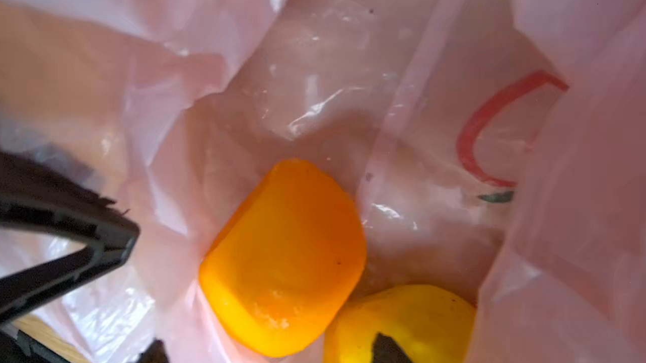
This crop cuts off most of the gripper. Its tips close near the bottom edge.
fingertip-to-orange at pixel <282, 265> distance	3 cm.
